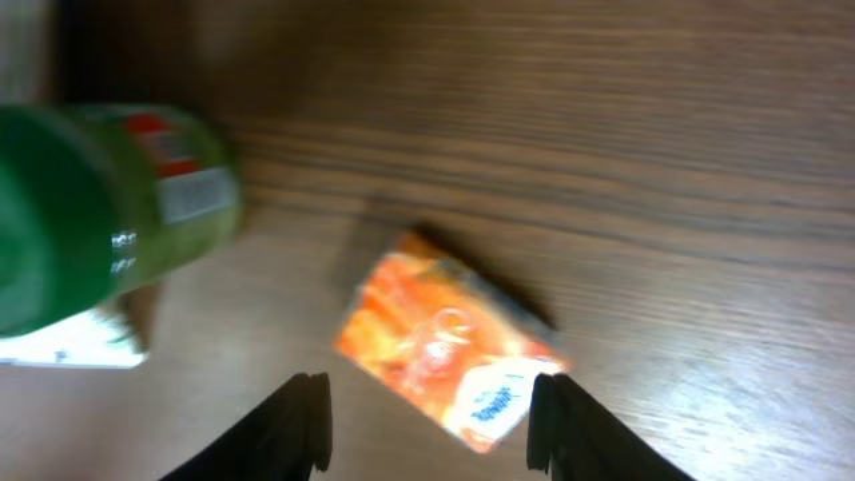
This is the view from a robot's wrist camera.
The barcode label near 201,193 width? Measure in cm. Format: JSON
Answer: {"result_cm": 1.5}
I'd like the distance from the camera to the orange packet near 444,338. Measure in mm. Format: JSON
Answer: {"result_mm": 156}
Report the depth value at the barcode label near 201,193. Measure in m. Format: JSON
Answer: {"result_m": 0.159}
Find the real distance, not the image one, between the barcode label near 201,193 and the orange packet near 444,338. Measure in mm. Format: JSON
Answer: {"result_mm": 104}
